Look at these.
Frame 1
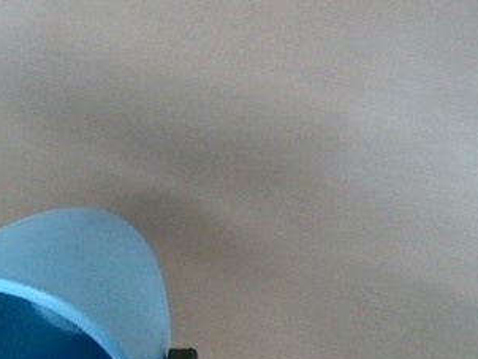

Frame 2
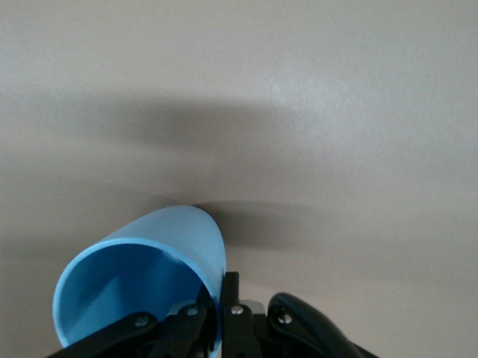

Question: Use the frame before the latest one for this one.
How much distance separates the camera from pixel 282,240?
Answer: That's 0.339 m.

